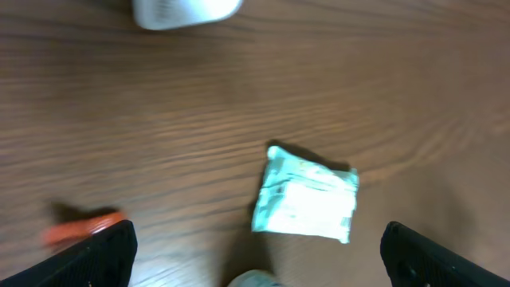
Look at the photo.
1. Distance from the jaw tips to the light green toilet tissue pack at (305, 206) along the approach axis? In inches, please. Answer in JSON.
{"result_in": 4.9}
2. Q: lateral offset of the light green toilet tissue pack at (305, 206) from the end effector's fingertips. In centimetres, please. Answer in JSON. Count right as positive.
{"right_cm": 4.7}
